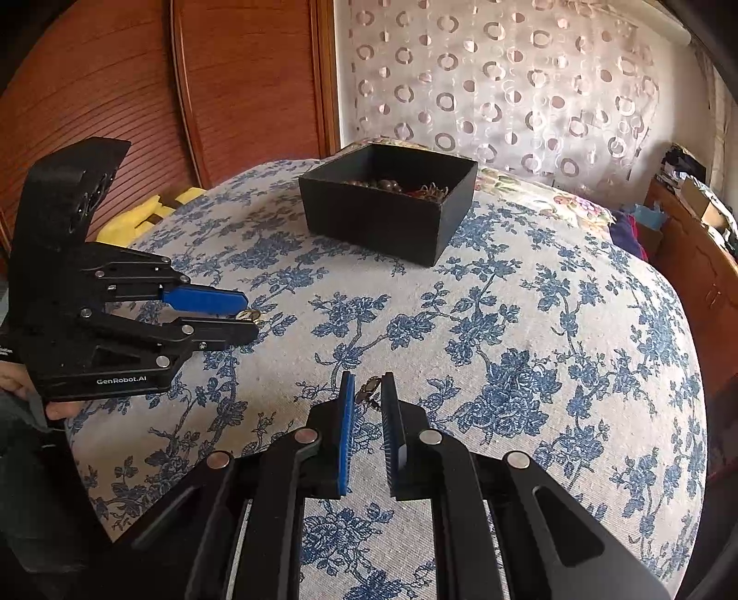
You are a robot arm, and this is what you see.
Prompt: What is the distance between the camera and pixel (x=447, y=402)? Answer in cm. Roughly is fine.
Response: ~14 cm

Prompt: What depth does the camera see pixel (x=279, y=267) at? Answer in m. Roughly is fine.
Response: ~0.23 m

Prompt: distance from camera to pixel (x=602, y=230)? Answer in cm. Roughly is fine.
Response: ~83 cm

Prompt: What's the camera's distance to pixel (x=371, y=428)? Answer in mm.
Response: ~136 mm

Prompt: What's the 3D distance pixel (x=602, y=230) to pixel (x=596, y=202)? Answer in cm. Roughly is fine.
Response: ~102 cm

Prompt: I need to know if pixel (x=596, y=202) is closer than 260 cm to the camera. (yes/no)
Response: yes

